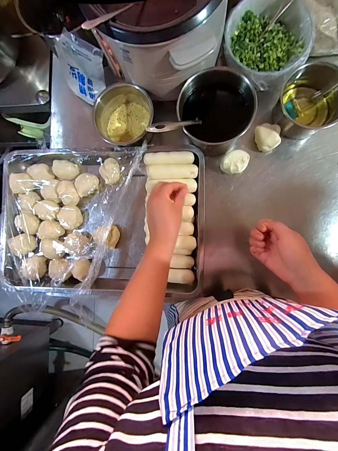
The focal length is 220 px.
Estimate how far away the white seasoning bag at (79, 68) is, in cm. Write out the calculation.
Endpoints: (65, 31), (93, 105)
Actual size ≈ 17.8 cm
Size in the image = √((93 − 65)² + (105 − 31)²) = 79 px
Distance from the camera = focal length × actual size ÷ size in the image = 220 × 17.8 ÷ 79 = 49.6 cm
